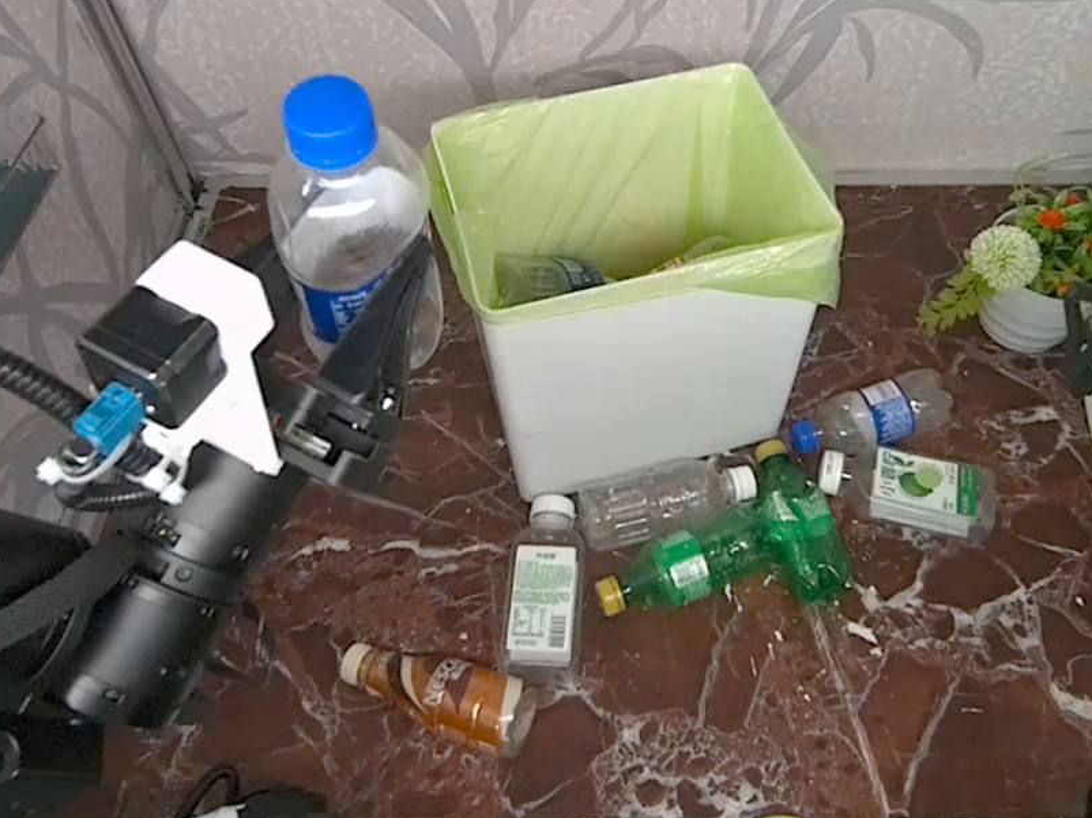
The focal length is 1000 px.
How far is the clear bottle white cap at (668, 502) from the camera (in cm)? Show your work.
Edges: (580, 527), (756, 477)
Physical span ≈ 16.9 cm
Span in pixels = √((756 - 580)² + (527 - 477)²) = 183 px
Distance from the camera = focal length × physical span / span in pixels = 1000 × 16.9 / 183 = 92.3 cm
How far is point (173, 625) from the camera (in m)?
0.356
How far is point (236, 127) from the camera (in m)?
1.212
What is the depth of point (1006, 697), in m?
0.849
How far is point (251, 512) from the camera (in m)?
0.373
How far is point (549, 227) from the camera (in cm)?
97.9
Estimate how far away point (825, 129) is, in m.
1.234
